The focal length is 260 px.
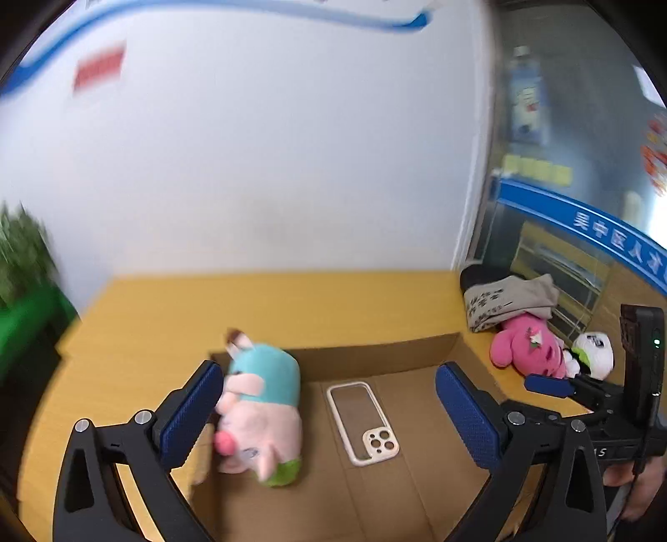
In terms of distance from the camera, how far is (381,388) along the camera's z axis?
0.422 m

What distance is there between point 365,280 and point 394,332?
0.284 m

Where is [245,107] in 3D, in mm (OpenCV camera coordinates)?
(-241, -514, 574)

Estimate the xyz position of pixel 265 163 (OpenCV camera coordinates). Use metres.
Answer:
(-0.187, -0.358, 0.671)

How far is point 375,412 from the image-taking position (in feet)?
1.209

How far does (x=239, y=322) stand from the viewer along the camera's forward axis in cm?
56.9

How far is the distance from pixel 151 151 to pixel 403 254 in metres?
0.941

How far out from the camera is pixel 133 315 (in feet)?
1.692

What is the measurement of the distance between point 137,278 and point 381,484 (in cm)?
88.5

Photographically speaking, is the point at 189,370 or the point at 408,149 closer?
the point at 189,370

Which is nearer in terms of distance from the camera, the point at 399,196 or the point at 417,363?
the point at 417,363

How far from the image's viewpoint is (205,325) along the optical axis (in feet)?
1.762

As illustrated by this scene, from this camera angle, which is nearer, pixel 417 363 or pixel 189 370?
pixel 189 370

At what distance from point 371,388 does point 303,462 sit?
17.6 cm

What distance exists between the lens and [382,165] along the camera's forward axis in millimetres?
755

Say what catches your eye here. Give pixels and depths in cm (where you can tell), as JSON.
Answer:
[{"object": "open cardboard box", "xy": [375, 355], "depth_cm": 42.8}, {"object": "small white plush", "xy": [594, 350]}]

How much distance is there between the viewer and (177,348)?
0.454m

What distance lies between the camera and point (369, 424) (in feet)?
1.143
